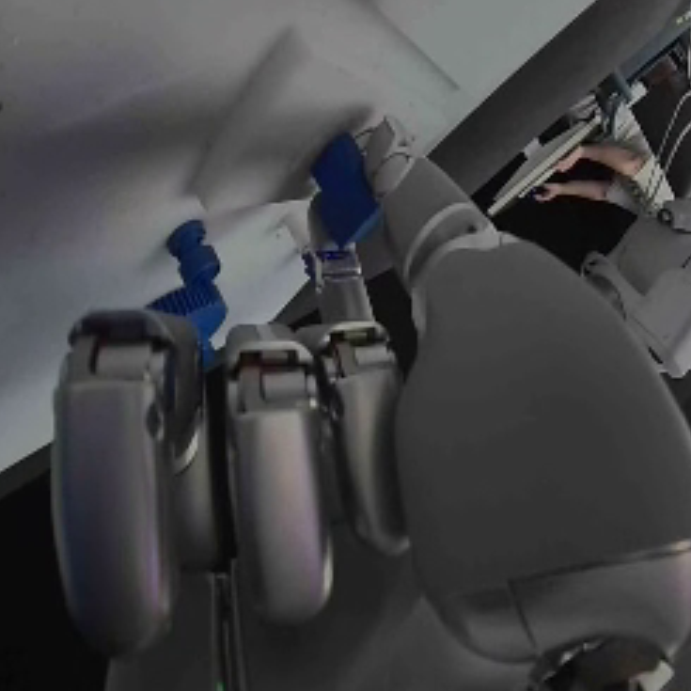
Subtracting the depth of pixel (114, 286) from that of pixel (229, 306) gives 0.108m.
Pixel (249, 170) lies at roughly 0.106m from the camera.
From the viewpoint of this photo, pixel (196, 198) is 0.113m away.
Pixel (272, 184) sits 0.122m from the camera.
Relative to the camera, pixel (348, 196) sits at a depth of 0.118m.
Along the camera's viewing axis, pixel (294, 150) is 0.113m out.
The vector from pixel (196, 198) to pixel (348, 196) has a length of 0.049m.
